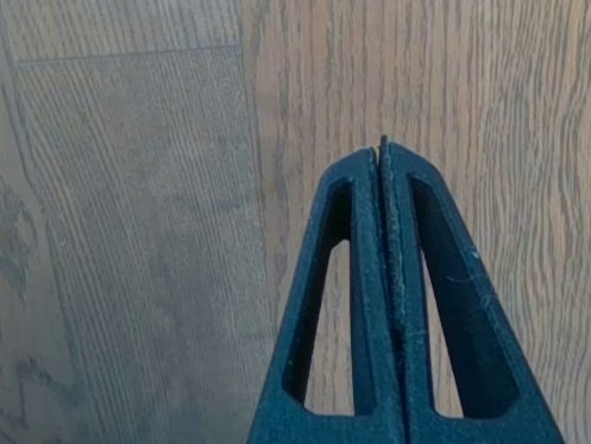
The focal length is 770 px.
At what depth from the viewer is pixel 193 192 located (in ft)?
1.443

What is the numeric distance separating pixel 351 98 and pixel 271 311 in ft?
0.463

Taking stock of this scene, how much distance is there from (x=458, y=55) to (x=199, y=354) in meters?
0.239

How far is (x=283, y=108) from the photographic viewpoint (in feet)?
1.373

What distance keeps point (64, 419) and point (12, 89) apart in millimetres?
219

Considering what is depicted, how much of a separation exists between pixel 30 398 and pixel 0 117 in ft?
0.615

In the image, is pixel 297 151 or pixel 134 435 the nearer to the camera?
pixel 297 151

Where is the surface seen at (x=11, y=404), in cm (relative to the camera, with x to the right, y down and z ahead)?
(-18.6, 11.8, 50.2)

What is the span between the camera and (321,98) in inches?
16.35

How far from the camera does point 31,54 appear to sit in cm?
41.2

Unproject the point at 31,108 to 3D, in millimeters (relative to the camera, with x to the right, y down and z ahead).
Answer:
(-148, -63, 424)

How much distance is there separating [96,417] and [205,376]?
79mm

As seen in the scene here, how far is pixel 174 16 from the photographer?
0.401 metres

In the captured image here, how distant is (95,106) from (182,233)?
0.088 meters

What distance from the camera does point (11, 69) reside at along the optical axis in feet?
1.364

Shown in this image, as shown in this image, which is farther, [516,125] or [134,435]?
[134,435]

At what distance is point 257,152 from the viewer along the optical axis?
429mm

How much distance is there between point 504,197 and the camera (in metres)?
0.434

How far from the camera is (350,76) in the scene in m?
0.411

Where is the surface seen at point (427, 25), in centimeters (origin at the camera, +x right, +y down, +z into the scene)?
(6.8, -10.4, 39.9)

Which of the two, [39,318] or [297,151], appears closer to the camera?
[297,151]
